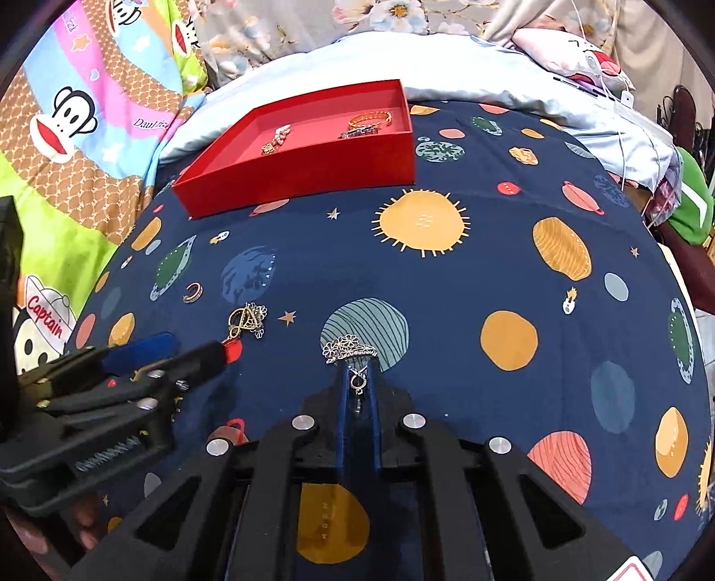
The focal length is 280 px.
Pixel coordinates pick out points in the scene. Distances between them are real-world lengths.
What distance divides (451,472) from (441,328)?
9.4 cm

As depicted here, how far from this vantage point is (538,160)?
22.1 centimetres

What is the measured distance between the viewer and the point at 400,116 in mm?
315

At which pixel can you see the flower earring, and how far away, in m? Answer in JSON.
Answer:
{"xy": [349, 349], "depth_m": 0.148}

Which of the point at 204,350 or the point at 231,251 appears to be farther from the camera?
the point at 231,251

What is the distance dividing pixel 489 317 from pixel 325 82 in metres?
0.51

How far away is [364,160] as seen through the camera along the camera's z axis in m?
0.20

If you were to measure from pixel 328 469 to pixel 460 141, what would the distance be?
0.32m

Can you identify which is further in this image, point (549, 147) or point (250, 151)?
point (250, 151)

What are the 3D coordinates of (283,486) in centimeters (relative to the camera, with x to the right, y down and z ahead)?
(-1.8, 4.4, 5.3)

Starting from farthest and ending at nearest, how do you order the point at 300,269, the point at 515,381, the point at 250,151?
the point at 250,151 → the point at 300,269 → the point at 515,381

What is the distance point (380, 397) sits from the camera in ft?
0.31

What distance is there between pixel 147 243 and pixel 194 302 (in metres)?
0.17

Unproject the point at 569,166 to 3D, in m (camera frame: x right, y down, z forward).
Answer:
(0.234, -0.150, 0.213)

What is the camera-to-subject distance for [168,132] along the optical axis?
441mm

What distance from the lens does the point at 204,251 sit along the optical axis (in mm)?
220

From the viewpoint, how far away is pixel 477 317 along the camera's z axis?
0.470 ft

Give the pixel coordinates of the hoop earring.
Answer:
(195,294)

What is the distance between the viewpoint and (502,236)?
0.17 metres

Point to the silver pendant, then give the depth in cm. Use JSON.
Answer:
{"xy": [248, 320], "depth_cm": 17.0}
